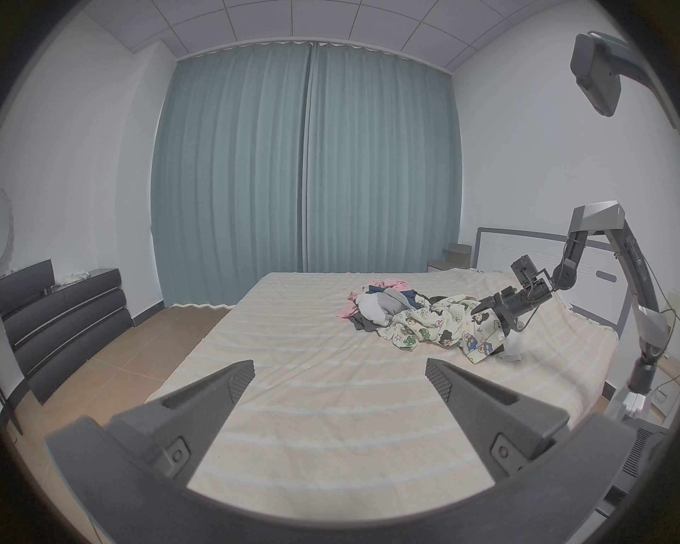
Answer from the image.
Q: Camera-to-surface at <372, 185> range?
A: 1.613 meters.
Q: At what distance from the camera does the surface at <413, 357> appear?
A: Approximately 0.496 meters.
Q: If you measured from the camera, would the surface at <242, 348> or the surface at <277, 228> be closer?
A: The surface at <242, 348>, I think.
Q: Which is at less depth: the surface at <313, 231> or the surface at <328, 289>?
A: The surface at <328, 289>, by the look of it.
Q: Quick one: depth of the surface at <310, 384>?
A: I'd estimate 0.400 meters.
